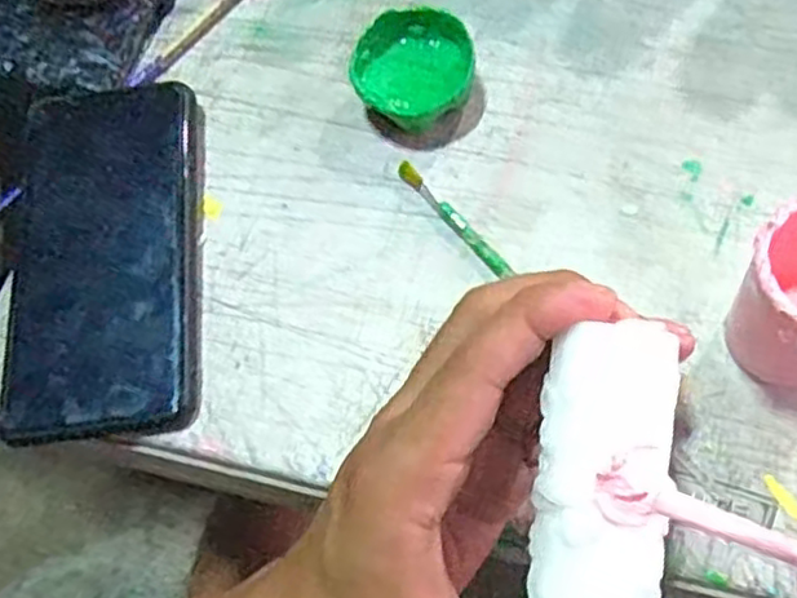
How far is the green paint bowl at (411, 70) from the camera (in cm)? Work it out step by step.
Endpoints: (347, 70), (476, 70)
True size ≈ 5.8 cm
Apparent size = 476 − 347 = 129 px
Focal length ≈ 800 px
Depth = focal length × true size / apparent size = 800 × 5.8 / 129 = 36.0 cm
